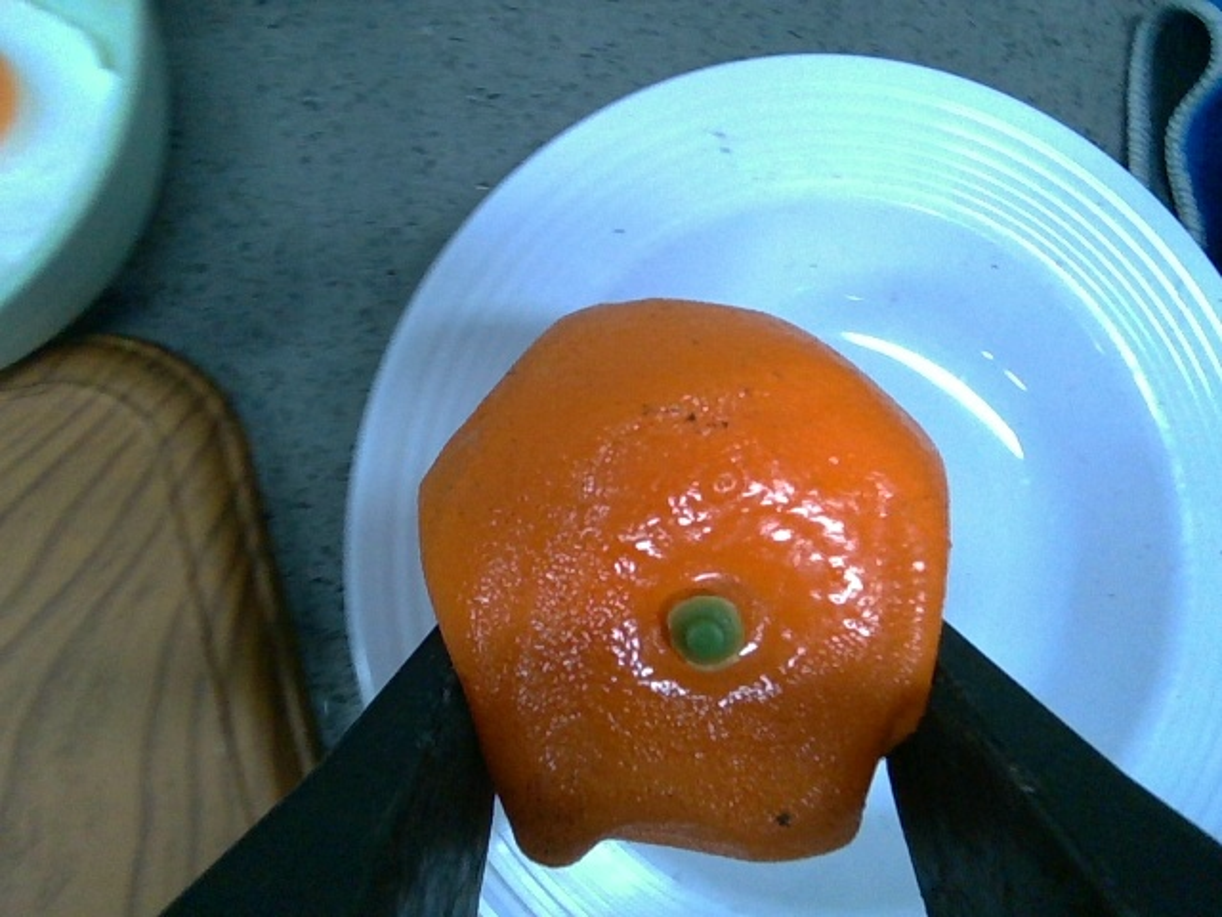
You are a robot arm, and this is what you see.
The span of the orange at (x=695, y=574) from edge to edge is 54 mm.
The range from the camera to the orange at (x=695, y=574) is 75 mm.
